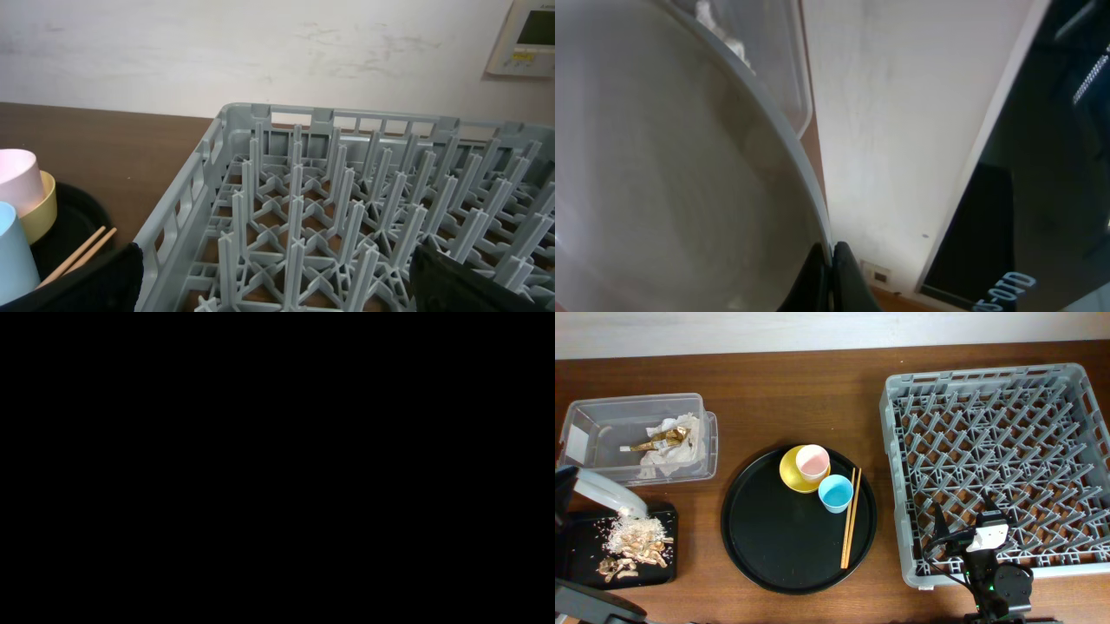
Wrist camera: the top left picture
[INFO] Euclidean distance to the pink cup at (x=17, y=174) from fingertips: 0.320 meters
